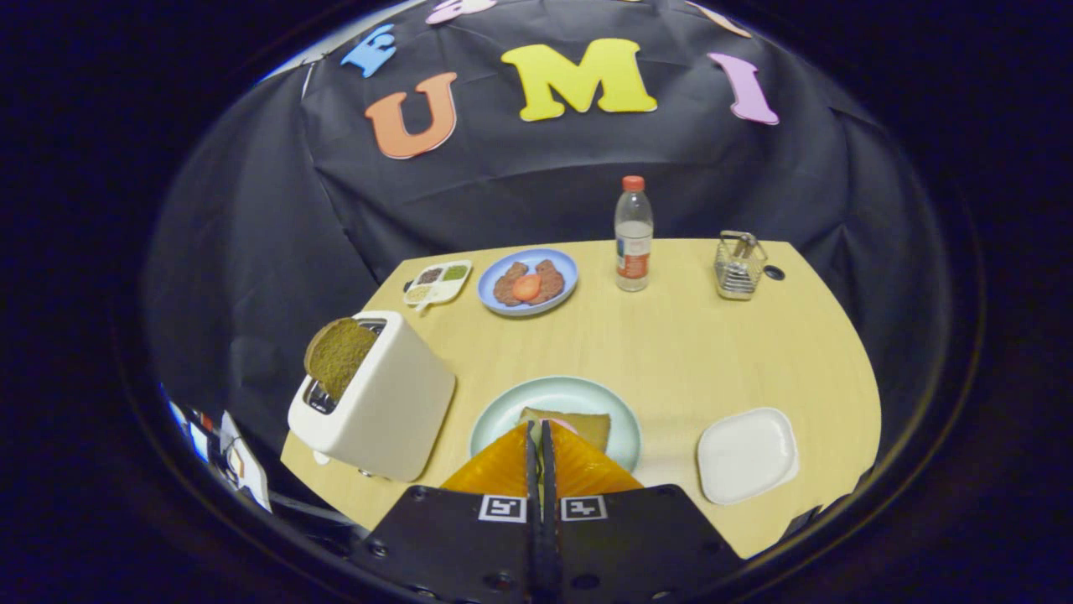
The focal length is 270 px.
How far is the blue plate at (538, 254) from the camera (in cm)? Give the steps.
True span: about 21.2 cm
Opposite edges: (478, 296), (577, 269)
Span in pixels = sqrt((577 - 478)^2 + (296 - 269)^2) = 103 px
Depth = focal length * true span / span in pixels = 270 * 21.2 / 103 = 55.6 cm
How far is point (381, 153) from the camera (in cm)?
59.1
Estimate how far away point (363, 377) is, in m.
0.21
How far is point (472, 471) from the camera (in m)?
0.09
